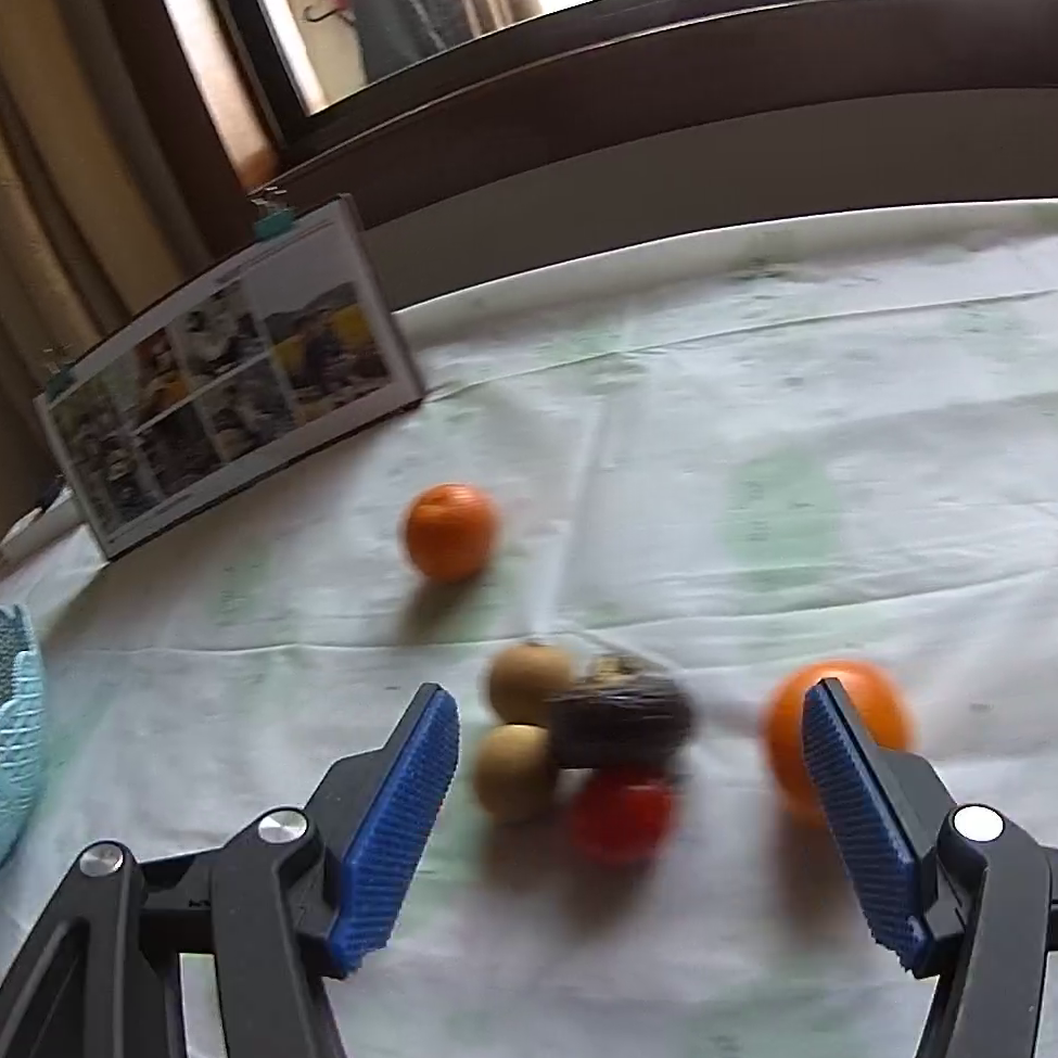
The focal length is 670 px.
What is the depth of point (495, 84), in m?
0.595
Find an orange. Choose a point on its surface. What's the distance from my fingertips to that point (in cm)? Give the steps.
Where the fingertips would meet: at (635, 705), depth ≈ 12.9 cm
Orange: at (451, 522), depth ≈ 24.9 cm
Forward = object depth - fingertip depth = 24.9 - 12.9 = 12.0 cm
Right of the fingertips ≈ -6.9 cm
Down from the fingertips ≈ -3.6 cm
Straight-line distance = sqrt(forward^2 + right^2 + down^2) = sqrt(12.0^2 + (-6.9)^2 + (-3.6)^2) = 14.3 cm
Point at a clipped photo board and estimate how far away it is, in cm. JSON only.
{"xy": [277, 351], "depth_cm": 37.2}
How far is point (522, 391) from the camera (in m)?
0.363
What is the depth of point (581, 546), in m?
0.257
